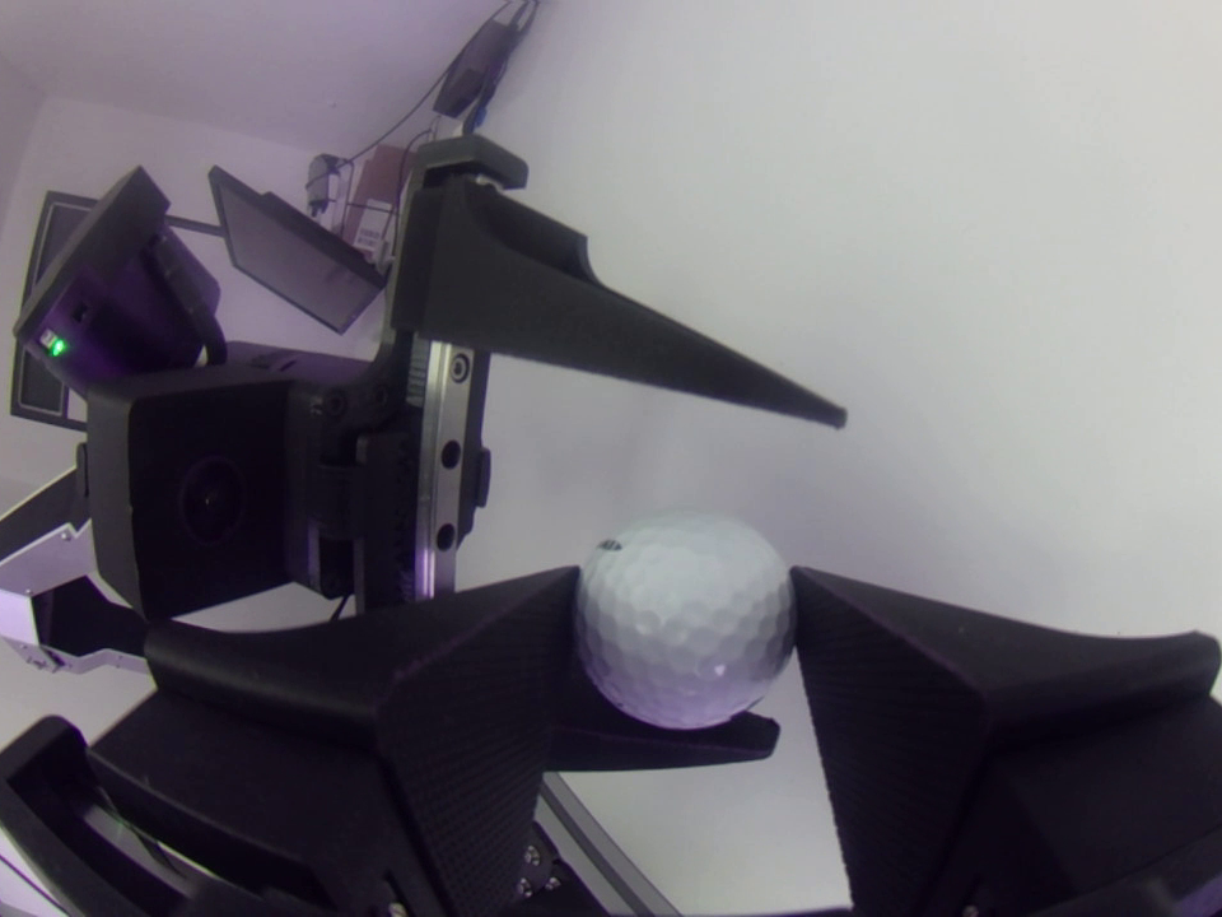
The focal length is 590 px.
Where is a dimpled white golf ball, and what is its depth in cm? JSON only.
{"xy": [682, 581], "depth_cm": 11.1}
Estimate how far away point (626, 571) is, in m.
0.115
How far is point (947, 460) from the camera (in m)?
0.203
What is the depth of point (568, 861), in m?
0.282
